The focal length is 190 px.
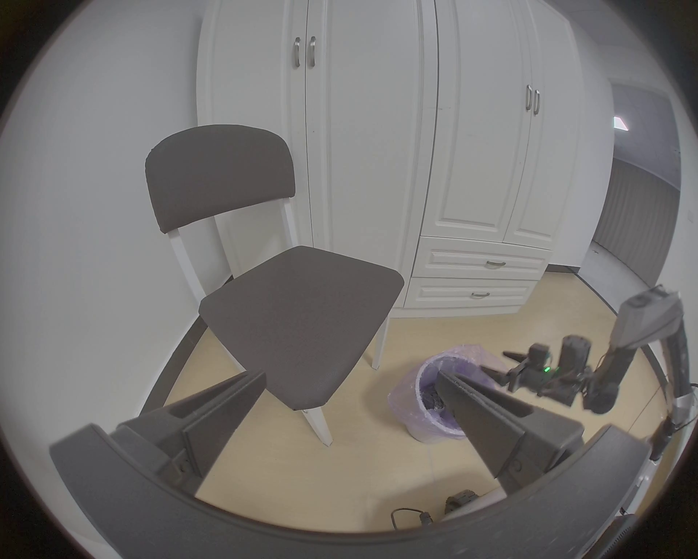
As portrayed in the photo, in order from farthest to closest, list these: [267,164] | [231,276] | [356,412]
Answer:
[231,276]
[356,412]
[267,164]

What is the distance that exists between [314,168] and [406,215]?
35.1 centimetres

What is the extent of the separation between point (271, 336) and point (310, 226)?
0.465 m

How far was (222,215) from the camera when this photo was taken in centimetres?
62.2

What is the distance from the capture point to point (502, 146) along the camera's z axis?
45.6cm

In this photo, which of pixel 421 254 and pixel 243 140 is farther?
pixel 421 254

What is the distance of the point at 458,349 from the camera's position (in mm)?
500

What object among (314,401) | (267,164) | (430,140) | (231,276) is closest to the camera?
(314,401)

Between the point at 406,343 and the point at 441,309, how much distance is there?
10.71 inches

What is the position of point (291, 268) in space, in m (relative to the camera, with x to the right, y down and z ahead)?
(-0.149, -0.030, 0.480)

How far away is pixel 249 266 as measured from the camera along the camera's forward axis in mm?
753

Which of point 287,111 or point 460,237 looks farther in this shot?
point 460,237

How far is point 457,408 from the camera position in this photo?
2.61 inches

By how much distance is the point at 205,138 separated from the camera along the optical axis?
0.279m

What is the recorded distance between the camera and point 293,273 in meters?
0.461

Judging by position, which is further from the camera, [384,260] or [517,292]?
[517,292]

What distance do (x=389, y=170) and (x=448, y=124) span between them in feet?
0.825

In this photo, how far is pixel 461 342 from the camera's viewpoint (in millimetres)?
794

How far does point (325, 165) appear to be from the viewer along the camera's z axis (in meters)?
0.540

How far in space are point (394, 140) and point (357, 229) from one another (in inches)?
12.61

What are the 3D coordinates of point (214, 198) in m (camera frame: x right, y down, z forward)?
(-0.293, -0.177, 0.338)

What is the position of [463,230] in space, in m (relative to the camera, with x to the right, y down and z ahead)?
(0.444, -0.193, 0.648)
